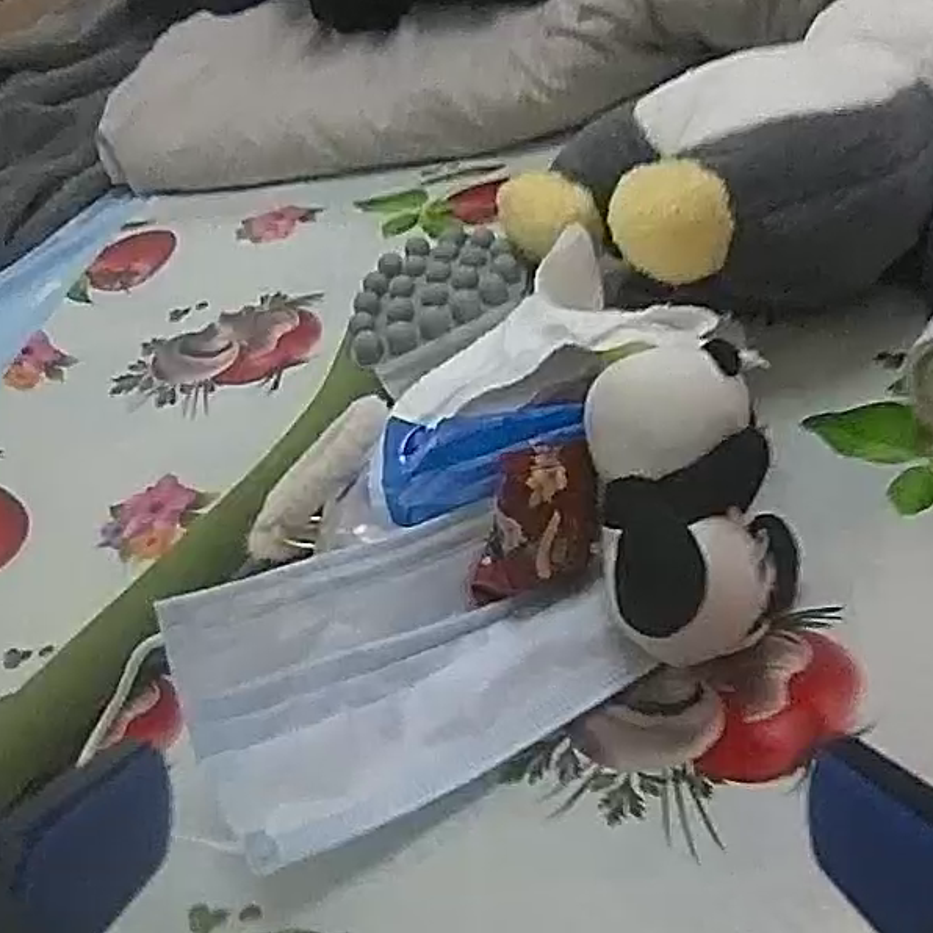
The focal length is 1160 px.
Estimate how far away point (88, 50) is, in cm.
106.2
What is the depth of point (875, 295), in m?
0.521
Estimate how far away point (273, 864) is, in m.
0.344
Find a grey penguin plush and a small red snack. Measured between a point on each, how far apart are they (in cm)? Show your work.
Grey penguin plush: at (797, 176), depth ≈ 43.6 cm
Small red snack: at (545, 529), depth ≈ 39.3 cm
Difference across the image ≈ 17.1 cm
Depth difference = 43.6 − 39.3 = 4.3 cm
Total distance = √(difference across the image² + depth difference²) = √(17.1² + 4.3²) = 17.6 cm
